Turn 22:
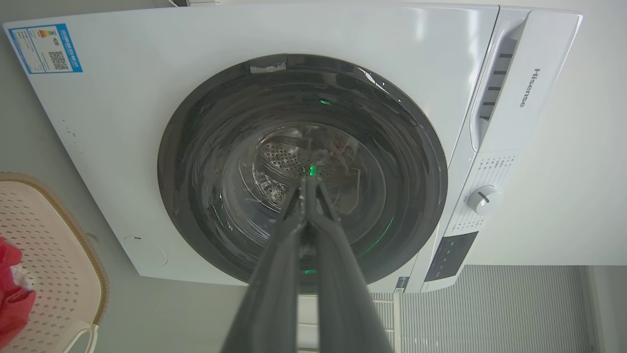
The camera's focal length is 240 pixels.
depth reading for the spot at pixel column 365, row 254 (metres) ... 0.491
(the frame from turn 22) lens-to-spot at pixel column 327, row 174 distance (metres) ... 0.486
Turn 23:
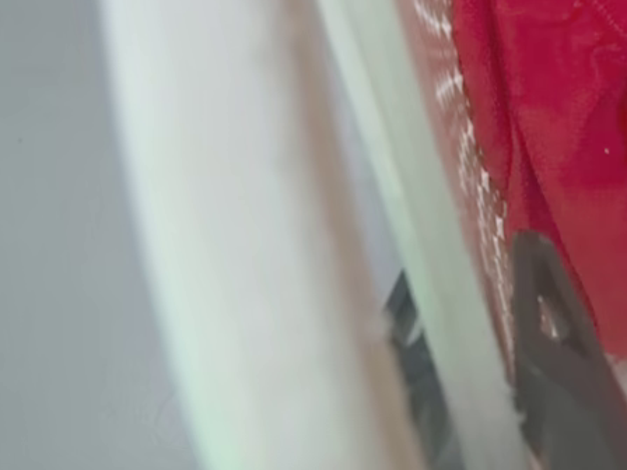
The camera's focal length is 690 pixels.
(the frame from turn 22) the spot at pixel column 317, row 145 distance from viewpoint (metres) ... 0.451
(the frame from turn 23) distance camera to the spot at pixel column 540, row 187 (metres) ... 0.199
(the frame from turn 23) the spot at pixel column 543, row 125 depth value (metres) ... 0.195
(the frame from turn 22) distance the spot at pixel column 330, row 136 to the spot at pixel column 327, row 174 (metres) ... 0.095
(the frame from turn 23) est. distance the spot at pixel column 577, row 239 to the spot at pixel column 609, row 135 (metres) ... 0.033
